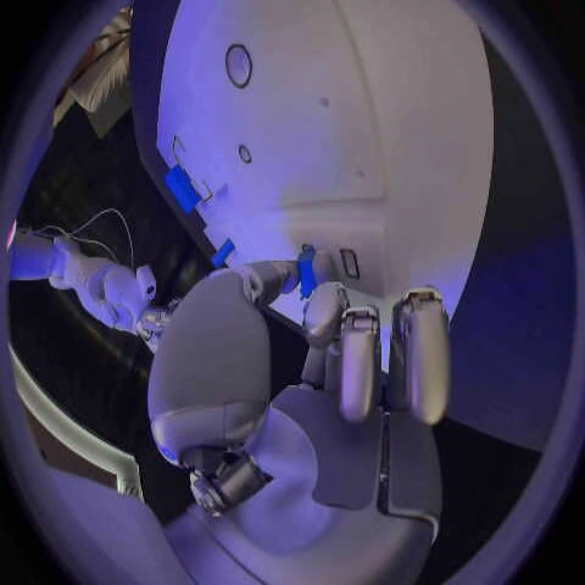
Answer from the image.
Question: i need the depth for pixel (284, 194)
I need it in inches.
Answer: About 4.3 in.

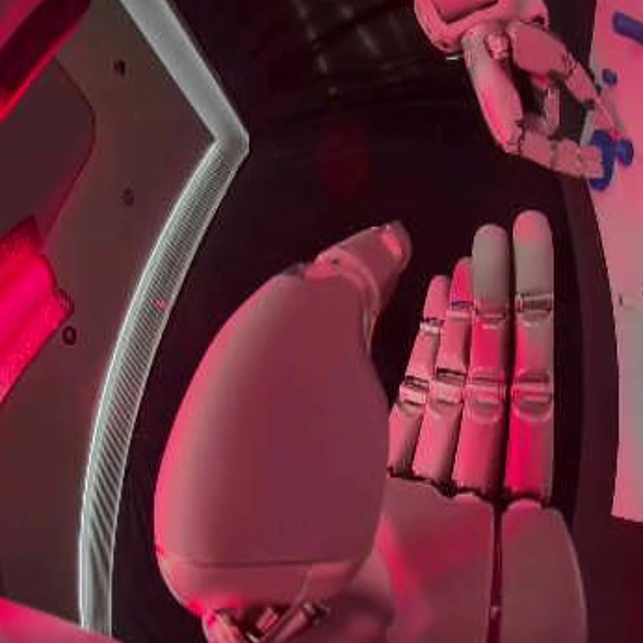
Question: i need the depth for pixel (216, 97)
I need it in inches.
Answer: About 48.7 in.

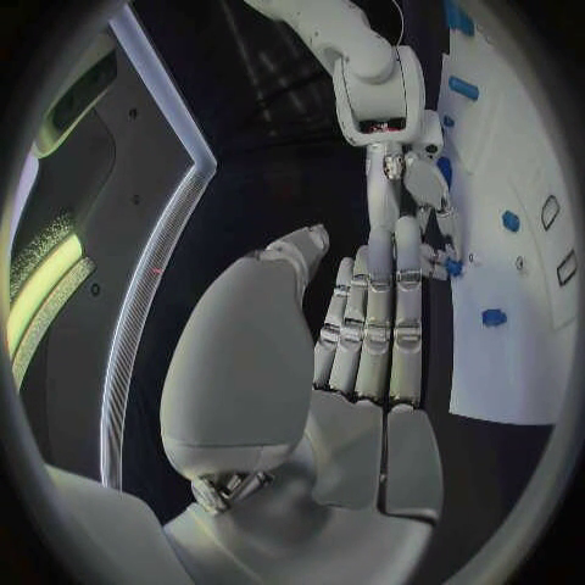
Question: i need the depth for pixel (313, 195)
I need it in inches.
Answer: About 32.1 in.

